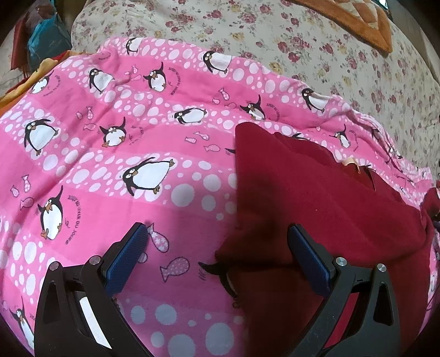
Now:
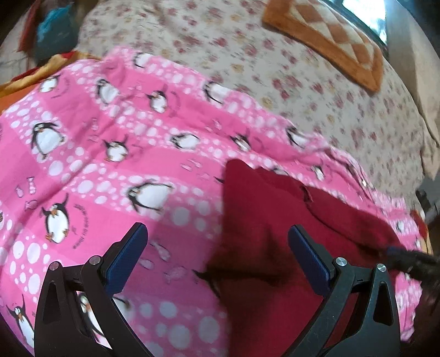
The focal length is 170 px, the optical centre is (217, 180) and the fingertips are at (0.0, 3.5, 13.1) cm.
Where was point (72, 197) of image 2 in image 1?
[66, 189]
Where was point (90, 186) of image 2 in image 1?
[85, 175]
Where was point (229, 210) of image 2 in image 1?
[243, 184]
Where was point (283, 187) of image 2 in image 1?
[307, 153]
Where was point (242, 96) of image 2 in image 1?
[247, 61]
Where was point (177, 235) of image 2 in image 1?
[178, 218]
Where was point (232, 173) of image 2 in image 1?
[243, 139]
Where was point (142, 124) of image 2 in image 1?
[141, 105]
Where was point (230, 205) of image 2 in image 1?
[243, 177]
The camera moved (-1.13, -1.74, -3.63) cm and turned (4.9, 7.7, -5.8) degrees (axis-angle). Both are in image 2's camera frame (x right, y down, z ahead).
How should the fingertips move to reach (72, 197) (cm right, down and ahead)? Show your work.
In image 1: (66, 189)
Lens distortion: too large to triangulate
Depth by eye: about 14.4 cm
Right of the camera: about -17.0 cm
Down from the camera: about 2.1 cm
From the fingertips = (right, down, depth) - fingertips = (-17.0, 2.1, 14.4) - (0.0, 3.5, 13.1) = (-17.0, -1.4, 1.3) cm
Between the fingers? no
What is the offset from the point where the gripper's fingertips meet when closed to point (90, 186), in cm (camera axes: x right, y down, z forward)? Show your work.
In image 1: (85, 175)
Lens distortion: too large to triangulate
Depth by eye: about 16.6 cm
Right of the camera: about -15.7 cm
Down from the camera: about 0.8 cm
From the fingertips = (right, down, depth) - fingertips = (-15.7, 0.8, 16.6) - (0.0, 3.5, 13.1) = (-15.7, -2.7, 3.5) cm
Between the fingers? no
